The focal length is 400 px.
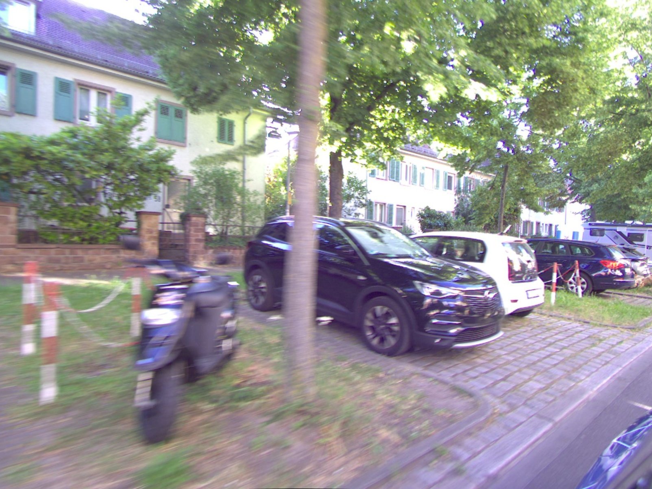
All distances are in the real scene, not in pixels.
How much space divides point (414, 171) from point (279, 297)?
72.6 feet

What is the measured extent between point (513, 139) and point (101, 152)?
1557cm

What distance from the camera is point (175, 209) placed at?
44.0ft

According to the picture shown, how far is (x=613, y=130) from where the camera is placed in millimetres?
11489

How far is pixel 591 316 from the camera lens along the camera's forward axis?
7871 mm

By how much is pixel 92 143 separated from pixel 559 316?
11.0 metres

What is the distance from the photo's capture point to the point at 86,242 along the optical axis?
10862 millimetres

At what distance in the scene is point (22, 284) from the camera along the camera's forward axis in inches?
277

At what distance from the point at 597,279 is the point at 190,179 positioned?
39.9 feet

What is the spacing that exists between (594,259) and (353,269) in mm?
8845

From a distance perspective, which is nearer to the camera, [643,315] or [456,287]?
[456,287]

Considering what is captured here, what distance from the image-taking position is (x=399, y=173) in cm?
2578

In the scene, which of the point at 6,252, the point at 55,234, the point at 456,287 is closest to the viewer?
the point at 456,287

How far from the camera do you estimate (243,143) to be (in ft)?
14.1

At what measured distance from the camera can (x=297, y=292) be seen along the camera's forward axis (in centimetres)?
608

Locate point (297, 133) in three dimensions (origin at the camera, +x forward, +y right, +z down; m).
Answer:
(2.96, -0.21, -0.79)

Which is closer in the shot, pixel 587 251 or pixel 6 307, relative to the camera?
pixel 6 307

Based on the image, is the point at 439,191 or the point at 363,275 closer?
the point at 363,275

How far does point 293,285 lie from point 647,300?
9.81 metres

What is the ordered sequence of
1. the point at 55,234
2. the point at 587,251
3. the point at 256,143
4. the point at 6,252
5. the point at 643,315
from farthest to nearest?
the point at 587,251
the point at 55,234
the point at 6,252
the point at 643,315
the point at 256,143

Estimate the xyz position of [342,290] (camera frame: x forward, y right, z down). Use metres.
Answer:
(5.50, 0.22, 0.60)

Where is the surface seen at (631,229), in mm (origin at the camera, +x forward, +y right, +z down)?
(25103, 17984, -859)

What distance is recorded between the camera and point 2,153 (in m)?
8.62
